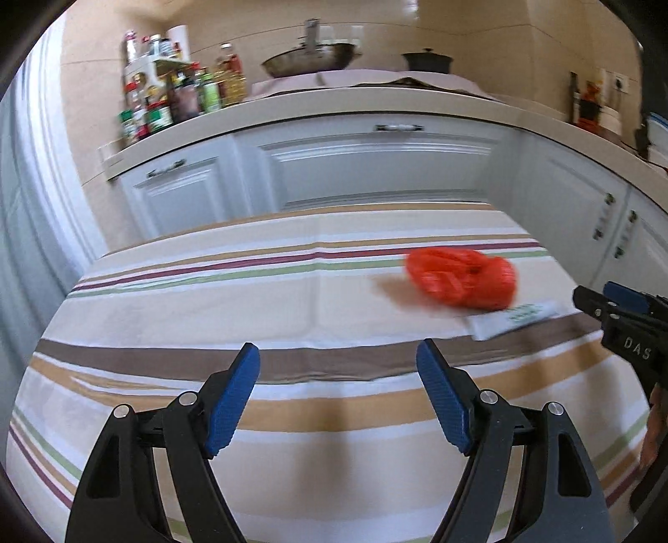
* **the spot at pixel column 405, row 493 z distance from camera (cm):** 10.0
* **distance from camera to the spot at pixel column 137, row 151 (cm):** 44.7
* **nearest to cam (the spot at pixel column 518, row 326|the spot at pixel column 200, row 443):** spot at pixel column 200, row 443
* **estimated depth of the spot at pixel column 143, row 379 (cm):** 15.9
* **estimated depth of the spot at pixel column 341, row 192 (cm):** 63.6
